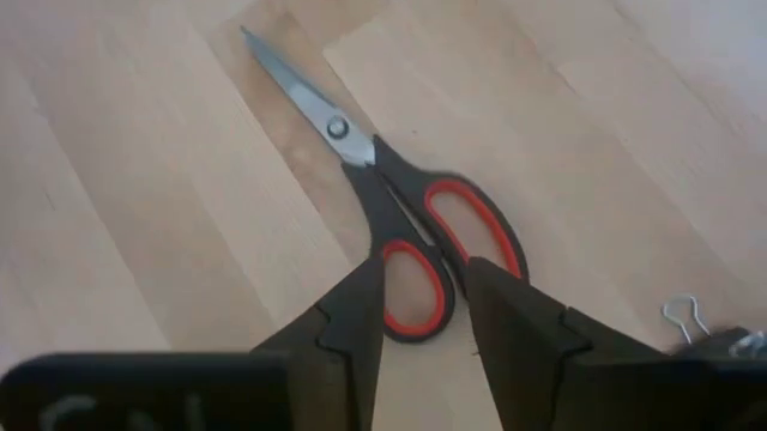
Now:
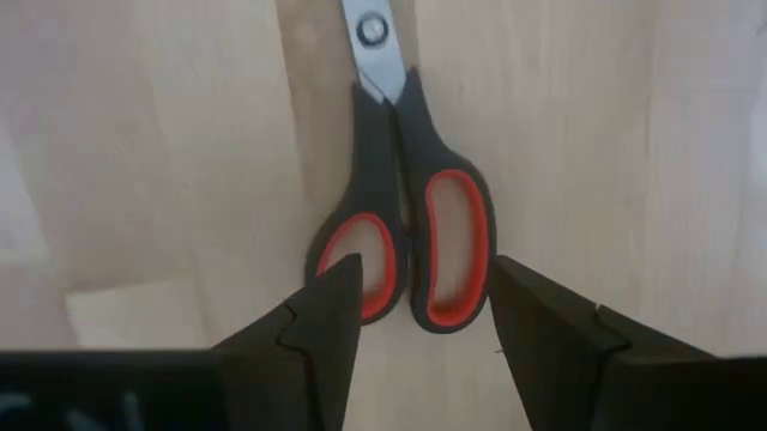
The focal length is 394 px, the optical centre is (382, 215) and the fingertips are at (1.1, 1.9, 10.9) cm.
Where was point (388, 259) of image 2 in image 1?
[432, 278]
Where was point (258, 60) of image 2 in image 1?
[278, 184]
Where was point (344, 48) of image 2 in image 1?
[326, 147]
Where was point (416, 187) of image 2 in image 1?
[420, 210]
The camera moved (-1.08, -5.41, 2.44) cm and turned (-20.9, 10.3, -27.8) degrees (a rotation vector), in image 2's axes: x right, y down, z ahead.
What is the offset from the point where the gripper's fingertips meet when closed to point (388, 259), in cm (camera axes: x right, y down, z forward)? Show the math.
In image 1: (432, 278)
Lens distortion: small
Without the rotation = (432, 278) rotated by (20.9, -10.3, 27.8) degrees = (362, 137)
Parallax in y = 137 - 259 = -122 px
Pixels from centre = 137 - 215 = -78 px
Depth = (focal length * move down - pixels from centre * move ahead) / parallax = (394 * (-5.41) - (-78) * 2.44) / (-122) = (-2131.54 - (-190.32)) / (-122) = -1941.22 / (-122) = 15.9 cm
Right of the camera = (x - centre x) * depth / focal length = (388 - 382) * 15.9 / 394 = 0.2 cm
Down from the camera = (y - centre y) * depth / focal length = (259 - 215) * 15.9 / 394 = 1.8 cm
Offset = (right, down, depth) - fingertips = (0.2, 1.8, 15.9) - (1.1, 1.9, 10.9) = (-0.9, -0.1, 5.0) cm
Is that point where the fingertips would close? no
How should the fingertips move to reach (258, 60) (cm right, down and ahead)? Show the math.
In image 1: (278, 184)
Lens distortion: small
Without the rotation = (278, 184) rotated by (20.9, -10.3, 27.8) degrees = (252, -51)
Parallax in y = -51 - 60 = -111 px
Pixels from centre = -51 - 215 = -266 px
Depth = (focal length * move down - pixels from centre * move ahead) / parallax = (394 * (-5.41) - (-266) * 2.44) / (-111) = (-2131.54 - (-649.04)) / (-111) = -1482.5 / (-111) = 13.4 cm
Right of the camera = (x - centre x) * depth / focal length = (258 - 382) * 13.4 / 394 = -4.2 cm
Down from the camera = (y - centre y) * depth / focal length = (60 - 215) * 13.4 / 394 = -5.3 cm
Offset = (right, down, depth) - fingertips = (-4.2, -5.3, 13.4) - (1.1, 1.9, 10.9) = (-5.3, -7.2, 2.5) cm
Is that point where the fingertips would close? no
